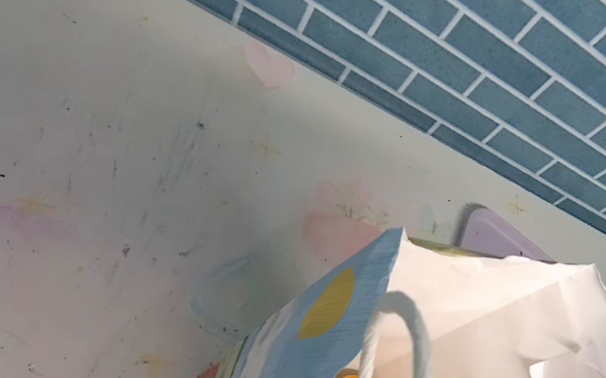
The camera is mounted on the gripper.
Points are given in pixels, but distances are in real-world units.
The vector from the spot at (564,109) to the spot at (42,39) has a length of 512 mm.
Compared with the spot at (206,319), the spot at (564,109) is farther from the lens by 160 mm.
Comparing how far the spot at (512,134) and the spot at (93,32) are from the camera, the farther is the spot at (512,134).
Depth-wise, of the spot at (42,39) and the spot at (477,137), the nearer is the spot at (42,39).
